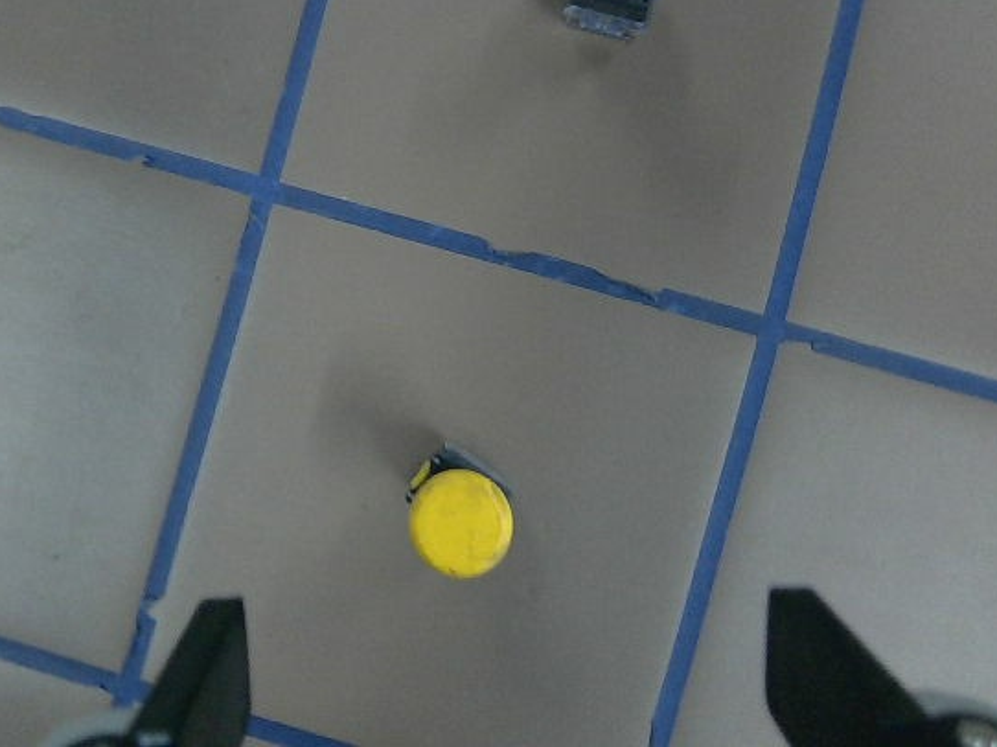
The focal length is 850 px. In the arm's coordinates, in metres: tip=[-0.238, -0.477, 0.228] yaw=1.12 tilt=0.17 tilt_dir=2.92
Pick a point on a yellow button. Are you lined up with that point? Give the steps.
Yellow button: pixel (460, 516)
Where the gripper would land: (490, 499)
Offset right in the picture ≈ -0.012 m
Offset up in the picture ≈ -0.006 m
Picture right, in the arm's axes = (cos(yaw), sin(yaw)) = (cos(1.12), sin(1.12)) = (0.436, 0.900)
Picture up, in the arm's axes = (-sin(yaw), cos(yaw)) = (-0.900, 0.436)
Move = offset right · picture right + offset up · picture up = -0.012 · (0.436, 0.900) + (-0.006) · (-0.900, 0.436) = (0.000, -0.013) m
Target = tip + move = (-0.238, -0.477) + (0.000, -0.013) = (-0.238, -0.490) m
Length of the move = √(0.000² + (-0.013)²) = 0.013 m
Lined up (within 0.02 m)? 0.013 < 0.02, so yes
